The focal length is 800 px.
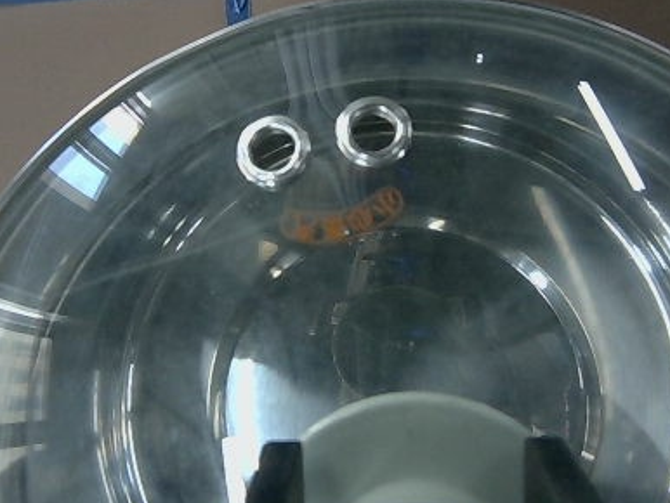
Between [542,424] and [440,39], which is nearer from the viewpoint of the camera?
[440,39]

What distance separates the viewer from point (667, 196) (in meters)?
0.193

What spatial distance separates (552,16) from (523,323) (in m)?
0.086

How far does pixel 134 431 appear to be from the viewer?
22.8cm

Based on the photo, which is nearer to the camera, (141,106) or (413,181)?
(141,106)

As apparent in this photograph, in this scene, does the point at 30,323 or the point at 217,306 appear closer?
the point at 30,323

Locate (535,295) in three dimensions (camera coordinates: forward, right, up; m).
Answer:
(0.220, 0.055, -0.012)

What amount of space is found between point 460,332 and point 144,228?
0.090 metres

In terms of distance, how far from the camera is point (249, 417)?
0.232 meters

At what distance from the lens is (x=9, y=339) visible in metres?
0.201

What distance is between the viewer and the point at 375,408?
159mm

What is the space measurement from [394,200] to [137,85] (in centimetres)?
7.4

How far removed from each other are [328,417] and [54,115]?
21.7 centimetres

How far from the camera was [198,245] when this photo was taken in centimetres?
21.9

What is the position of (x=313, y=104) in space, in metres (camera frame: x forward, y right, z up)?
(0.199, -0.005, 0.037)

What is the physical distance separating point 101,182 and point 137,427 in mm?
73

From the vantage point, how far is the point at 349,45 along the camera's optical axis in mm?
188

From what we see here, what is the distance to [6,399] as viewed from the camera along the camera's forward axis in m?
0.204

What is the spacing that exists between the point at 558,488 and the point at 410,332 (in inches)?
3.59

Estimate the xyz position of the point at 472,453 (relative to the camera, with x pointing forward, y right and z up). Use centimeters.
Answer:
(15.3, 2.6, -3.8)

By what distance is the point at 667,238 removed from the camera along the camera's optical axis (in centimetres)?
19.9
